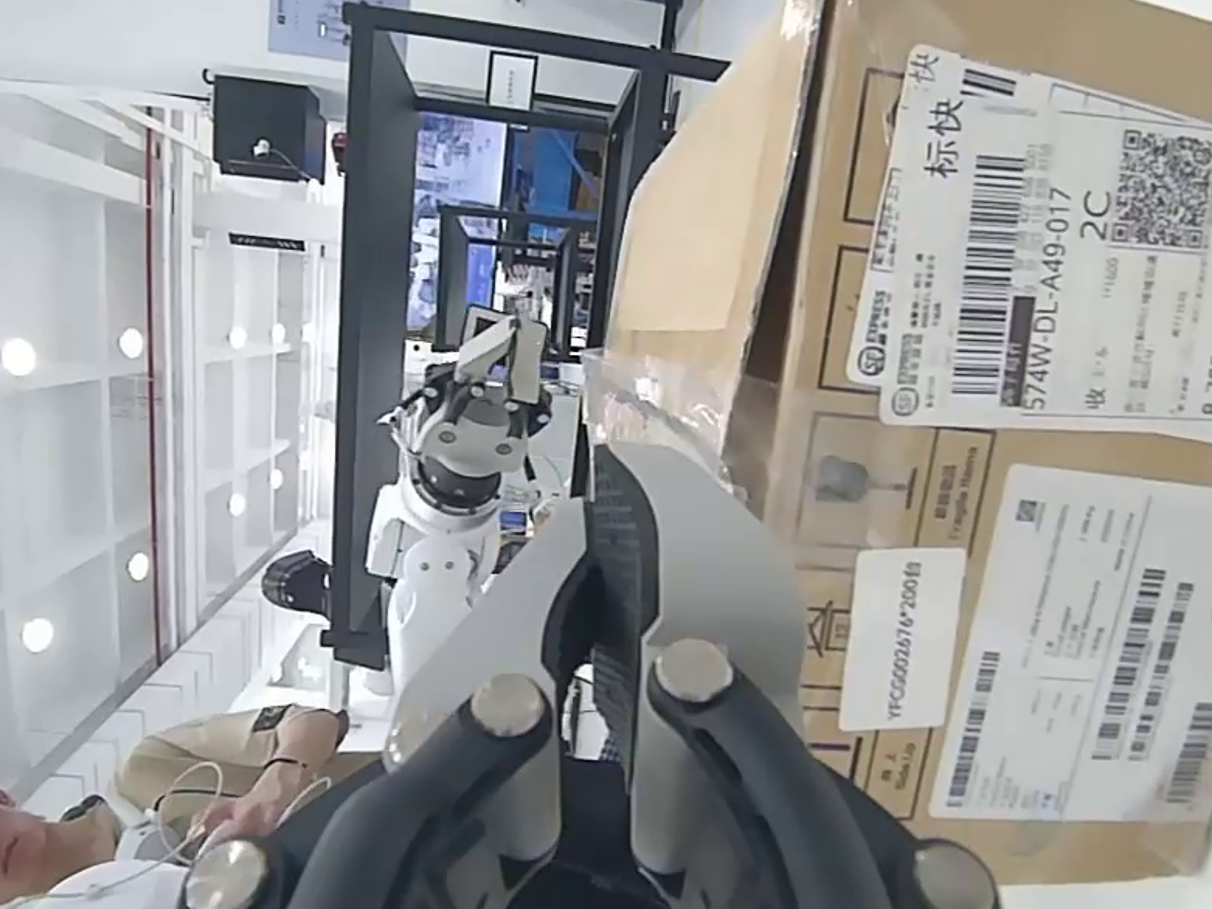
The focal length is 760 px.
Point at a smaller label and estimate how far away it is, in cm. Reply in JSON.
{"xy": [903, 596], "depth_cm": 18.7}
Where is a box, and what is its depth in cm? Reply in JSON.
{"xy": [993, 276], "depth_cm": 17.2}
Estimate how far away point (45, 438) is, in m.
4.581
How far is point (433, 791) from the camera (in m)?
0.074
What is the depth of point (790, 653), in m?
0.093
